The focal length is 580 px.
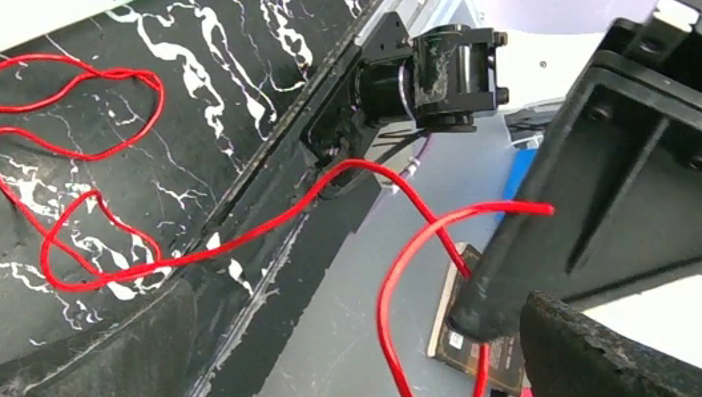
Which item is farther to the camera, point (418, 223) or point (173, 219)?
point (418, 223)

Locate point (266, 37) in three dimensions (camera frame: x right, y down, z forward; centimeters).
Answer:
(-7.0, -13.3, 48.2)

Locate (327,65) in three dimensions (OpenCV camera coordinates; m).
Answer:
(-0.021, -0.124, 0.541)

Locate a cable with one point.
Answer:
(384, 323)

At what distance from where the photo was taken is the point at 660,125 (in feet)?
0.495

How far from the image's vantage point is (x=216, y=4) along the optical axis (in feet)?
1.458

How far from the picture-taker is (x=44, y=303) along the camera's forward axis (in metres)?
0.343

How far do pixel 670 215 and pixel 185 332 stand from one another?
0.133 meters

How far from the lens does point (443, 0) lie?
69.8 centimetres

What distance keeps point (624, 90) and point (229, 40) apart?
14.05 inches

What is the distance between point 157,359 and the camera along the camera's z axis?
11.8 cm

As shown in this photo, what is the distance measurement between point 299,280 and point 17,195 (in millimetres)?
239

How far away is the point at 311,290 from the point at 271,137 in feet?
0.463

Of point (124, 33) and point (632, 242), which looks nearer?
point (632, 242)

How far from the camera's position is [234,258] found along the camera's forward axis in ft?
1.494

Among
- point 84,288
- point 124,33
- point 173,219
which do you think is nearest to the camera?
point 84,288

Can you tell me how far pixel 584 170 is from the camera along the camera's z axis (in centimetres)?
16.2

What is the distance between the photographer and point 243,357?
1.501 ft
